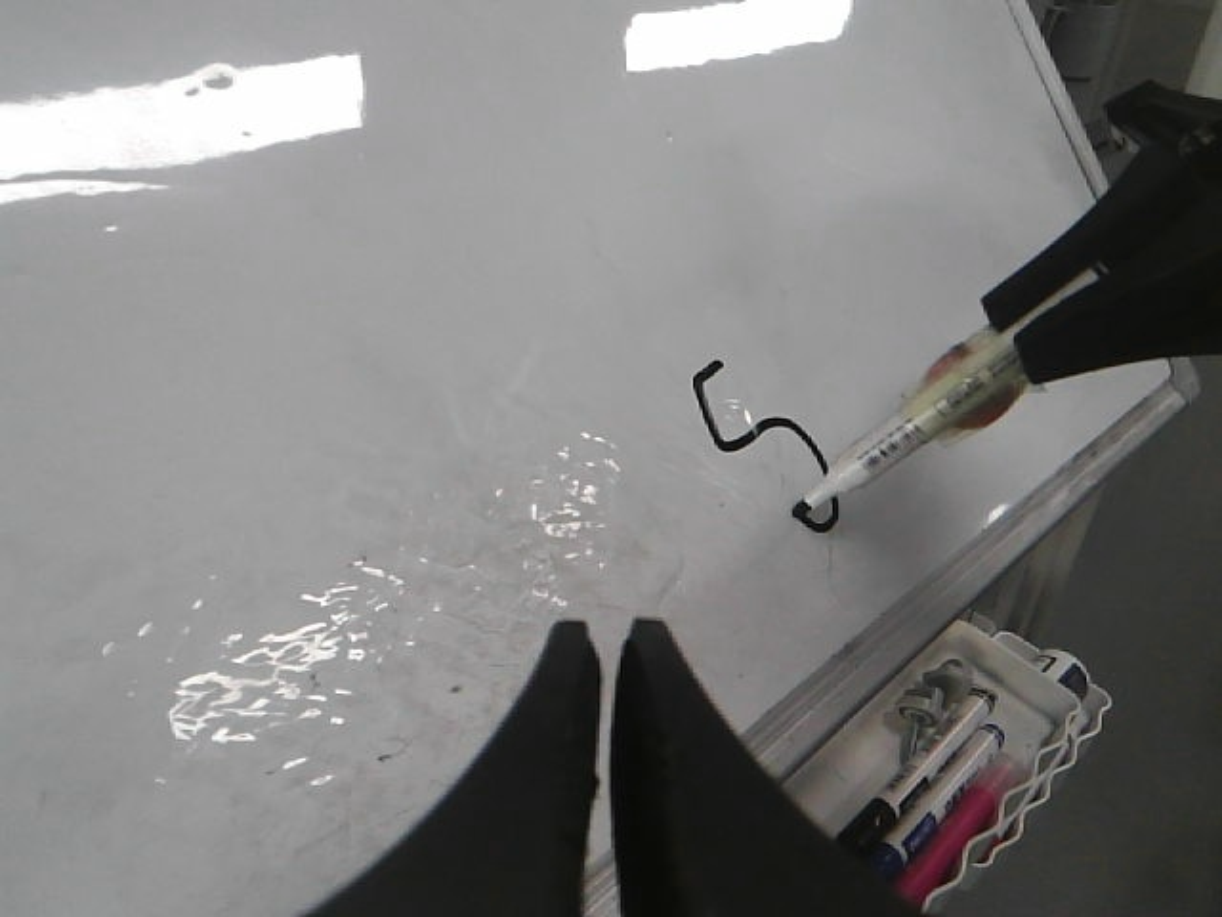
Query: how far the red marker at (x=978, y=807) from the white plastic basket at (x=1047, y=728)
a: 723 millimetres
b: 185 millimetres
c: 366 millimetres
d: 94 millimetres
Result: d: 94 millimetres
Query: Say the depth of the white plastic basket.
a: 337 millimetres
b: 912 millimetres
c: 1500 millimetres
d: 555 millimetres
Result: d: 555 millimetres
